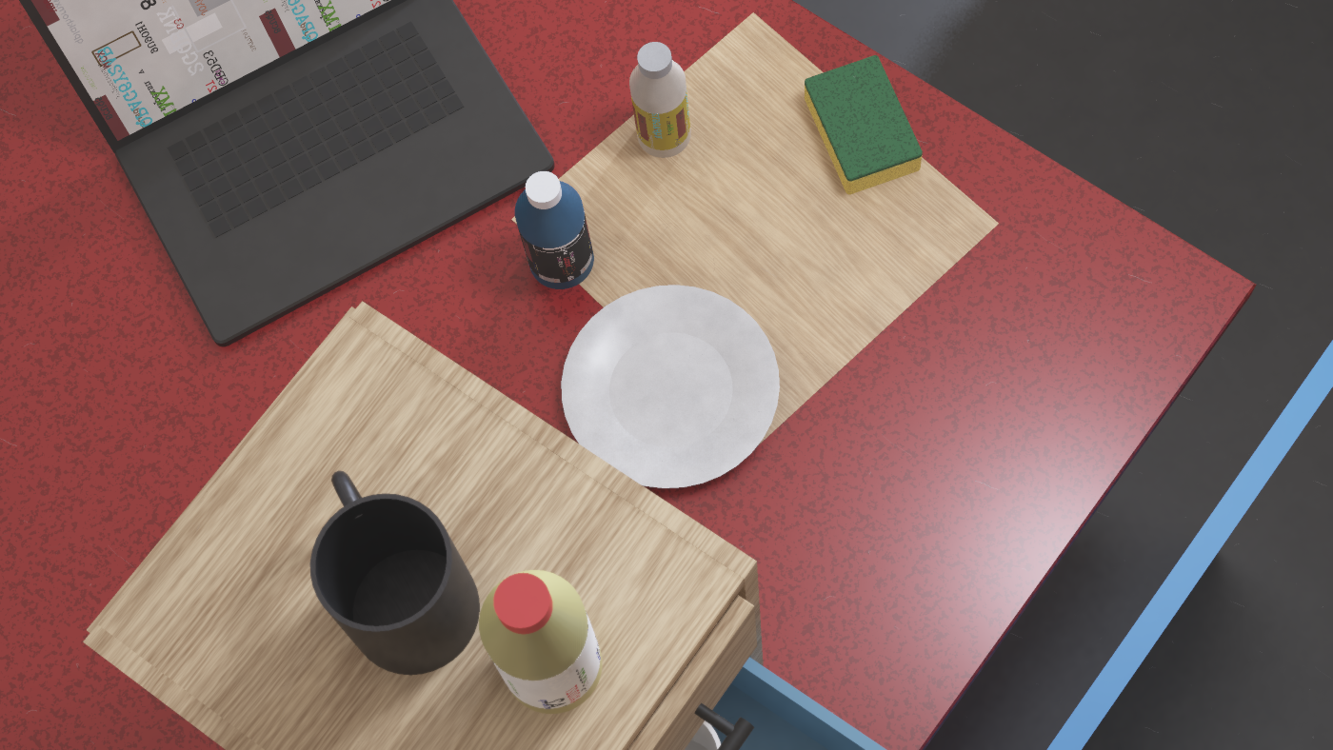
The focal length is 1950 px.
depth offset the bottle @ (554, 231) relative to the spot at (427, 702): 0.53 m
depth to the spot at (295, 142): 1.85 m
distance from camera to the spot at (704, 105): 1.85 m
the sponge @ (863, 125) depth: 1.79 m
